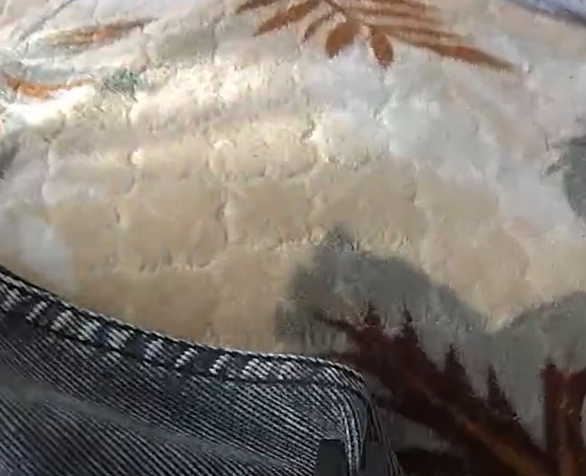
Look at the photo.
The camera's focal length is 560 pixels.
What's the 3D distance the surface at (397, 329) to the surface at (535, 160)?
3.4in
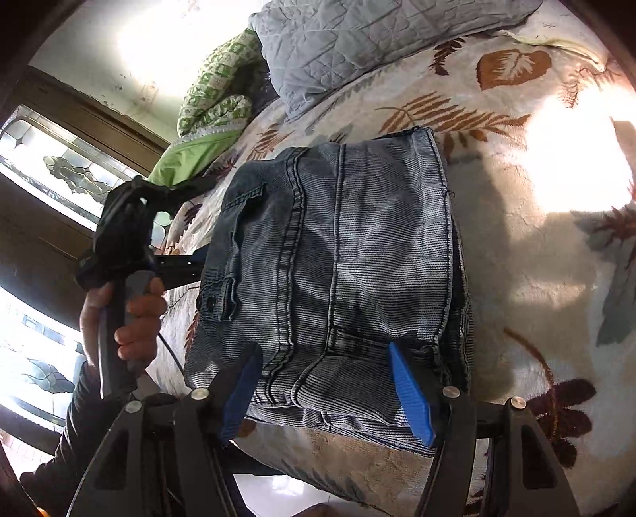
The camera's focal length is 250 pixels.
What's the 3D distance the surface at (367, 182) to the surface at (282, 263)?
2.9in
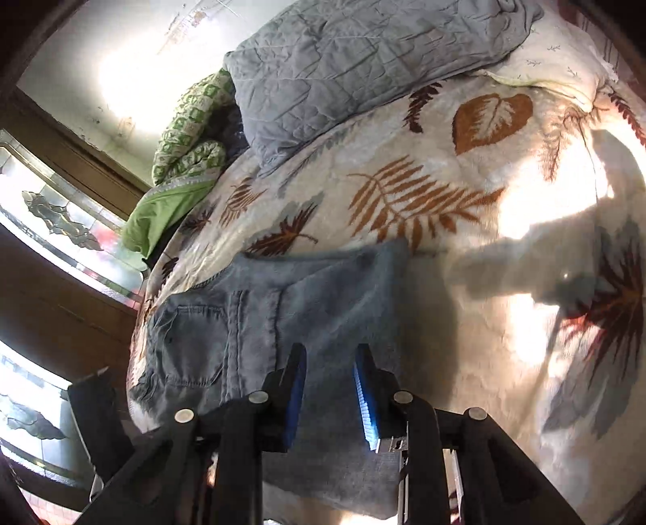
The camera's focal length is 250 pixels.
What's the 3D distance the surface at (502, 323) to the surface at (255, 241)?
12.8in
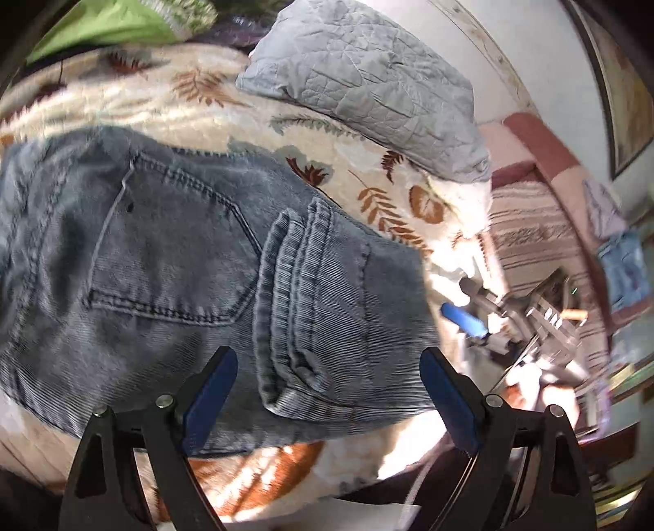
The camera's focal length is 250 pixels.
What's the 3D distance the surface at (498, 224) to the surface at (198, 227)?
33.3in
